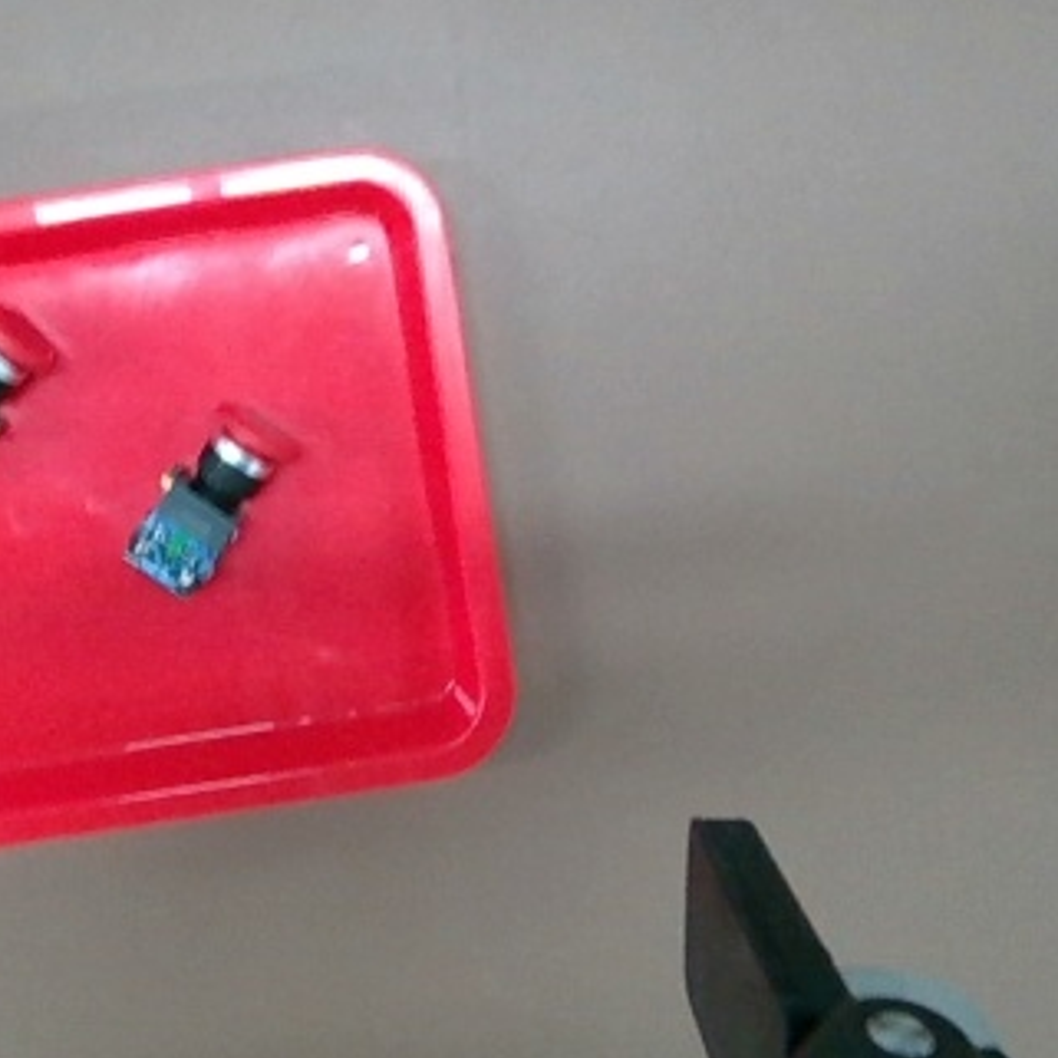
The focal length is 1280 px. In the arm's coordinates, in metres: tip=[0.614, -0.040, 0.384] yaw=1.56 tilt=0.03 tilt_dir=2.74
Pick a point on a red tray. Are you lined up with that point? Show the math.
Red tray: at (90, 776)
Going straight down, the gripper lands at: (362, 452)
Error right in the picture ≈ -0.120 m
Error up in the picture ≈ -0.136 m
Picture right, in the arm's axes = (cos(yaw), sin(yaw)) = (cos(1.56), sin(1.56)) = (0.011, 1.000)
Picture up, in the arm's axes = (-sin(yaw), cos(yaw)) = (-1.000, 0.011)
Move = error right × picture right + error up × picture up = -0.120 × (0.011, 1.000) + (-0.136) × (-1.000, 0.011) = (0.135, -0.121) m
Target = tip + move = (0.614, -0.040) + (0.135, -0.121) = (0.749, -0.161) m
Length of the move = √(0.135² + (-0.121)²) = 0.181 m
Lined up (within 0.02 m)? 0.181 ≥ 0.02, so no
